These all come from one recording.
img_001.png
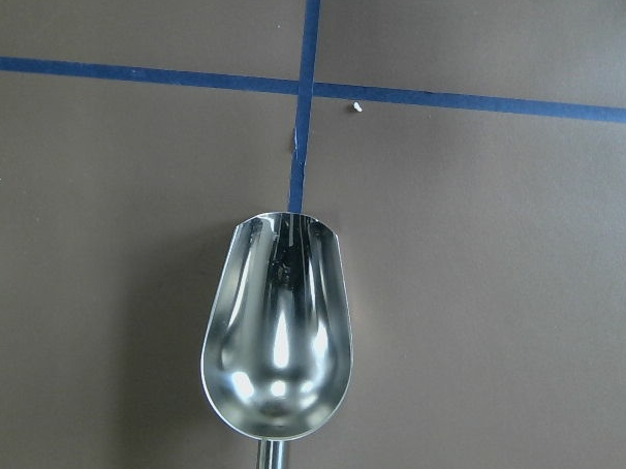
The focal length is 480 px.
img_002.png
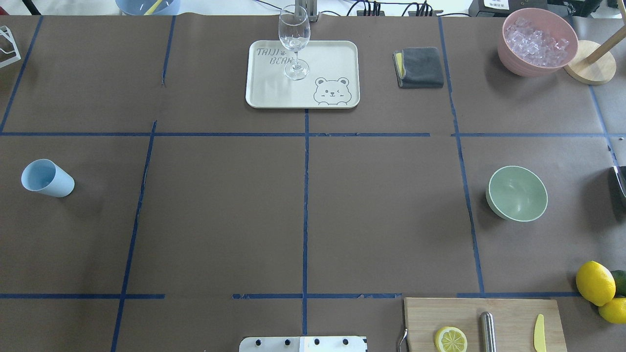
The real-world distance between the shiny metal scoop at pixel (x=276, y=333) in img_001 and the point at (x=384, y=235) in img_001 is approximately 102 mm.
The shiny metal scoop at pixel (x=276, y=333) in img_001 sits 315 mm from the camera.
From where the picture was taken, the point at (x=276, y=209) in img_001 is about 341 mm away.
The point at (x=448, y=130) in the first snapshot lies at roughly 337 mm from the camera.
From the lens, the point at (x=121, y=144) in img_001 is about 342 mm away.
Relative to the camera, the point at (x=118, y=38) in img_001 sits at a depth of 340 mm.
